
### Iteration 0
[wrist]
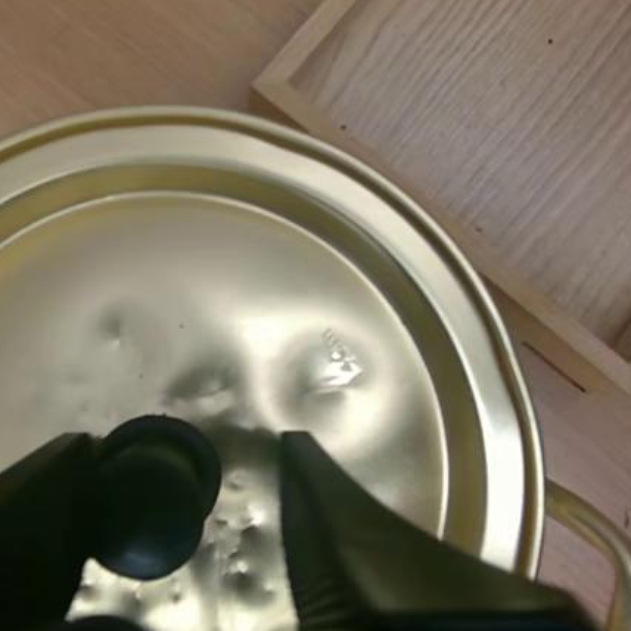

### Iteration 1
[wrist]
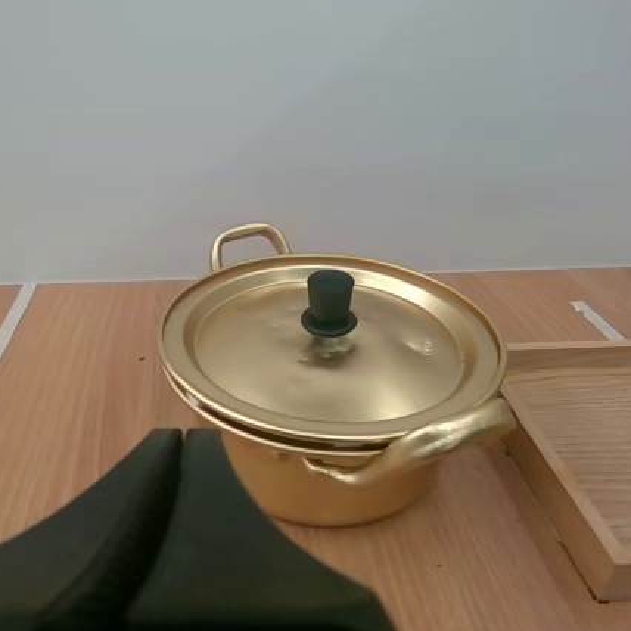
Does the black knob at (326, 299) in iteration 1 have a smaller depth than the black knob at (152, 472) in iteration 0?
No
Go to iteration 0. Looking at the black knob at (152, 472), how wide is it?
24 mm
